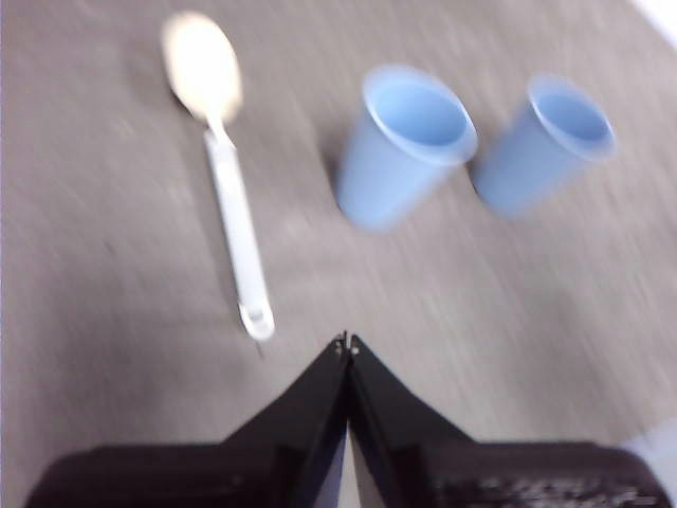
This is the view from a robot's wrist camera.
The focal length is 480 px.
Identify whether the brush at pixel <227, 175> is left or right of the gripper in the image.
Left
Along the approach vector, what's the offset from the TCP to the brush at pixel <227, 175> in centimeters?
24.7 cm
